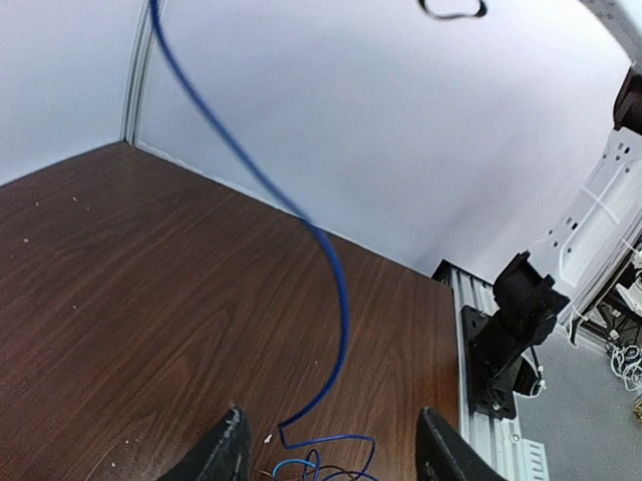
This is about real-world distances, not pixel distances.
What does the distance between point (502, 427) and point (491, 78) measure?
48.7 centimetres

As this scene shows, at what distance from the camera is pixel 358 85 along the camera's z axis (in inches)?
19.37

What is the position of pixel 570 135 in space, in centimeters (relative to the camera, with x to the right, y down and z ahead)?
(39.8, -19.0, 43.8)

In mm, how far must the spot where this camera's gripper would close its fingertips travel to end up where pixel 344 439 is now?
205

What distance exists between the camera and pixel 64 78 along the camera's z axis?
39.7 centimetres

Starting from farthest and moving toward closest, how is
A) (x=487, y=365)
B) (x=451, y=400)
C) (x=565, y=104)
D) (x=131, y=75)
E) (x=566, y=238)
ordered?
1. (x=131, y=75)
2. (x=565, y=104)
3. (x=487, y=365)
4. (x=451, y=400)
5. (x=566, y=238)

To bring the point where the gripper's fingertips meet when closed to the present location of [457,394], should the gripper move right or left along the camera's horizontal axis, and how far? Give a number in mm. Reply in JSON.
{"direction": "right", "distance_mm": 148}

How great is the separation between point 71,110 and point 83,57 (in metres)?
0.098

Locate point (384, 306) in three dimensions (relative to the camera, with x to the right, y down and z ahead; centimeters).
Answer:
(7.4, 7.4, 44.3)

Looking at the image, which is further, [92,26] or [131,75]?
[131,75]

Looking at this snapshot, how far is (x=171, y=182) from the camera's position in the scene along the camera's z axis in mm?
513

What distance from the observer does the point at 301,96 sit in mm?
522

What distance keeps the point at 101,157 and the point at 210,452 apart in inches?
24.39

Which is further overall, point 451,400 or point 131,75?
point 131,75

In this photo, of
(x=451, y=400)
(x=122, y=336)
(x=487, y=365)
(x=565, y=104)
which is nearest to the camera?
(x=122, y=336)

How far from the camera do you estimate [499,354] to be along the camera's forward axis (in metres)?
0.374

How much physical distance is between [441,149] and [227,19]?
0.439 meters

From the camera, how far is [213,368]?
27.9 centimetres

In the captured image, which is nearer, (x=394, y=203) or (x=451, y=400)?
(x=451, y=400)

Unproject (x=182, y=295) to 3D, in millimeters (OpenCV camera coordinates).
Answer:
(-157, 47, 335)

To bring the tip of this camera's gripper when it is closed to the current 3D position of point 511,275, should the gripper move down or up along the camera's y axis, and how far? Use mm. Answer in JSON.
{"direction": "up", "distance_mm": 24}

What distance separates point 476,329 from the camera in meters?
0.452

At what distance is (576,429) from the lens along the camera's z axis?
1.111ft

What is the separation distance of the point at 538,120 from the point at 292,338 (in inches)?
19.26

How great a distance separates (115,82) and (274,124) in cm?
34.6

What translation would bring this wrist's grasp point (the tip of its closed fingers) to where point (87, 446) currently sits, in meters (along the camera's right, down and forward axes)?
(-0.178, 0.090, 0.081)

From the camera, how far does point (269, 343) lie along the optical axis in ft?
1.075
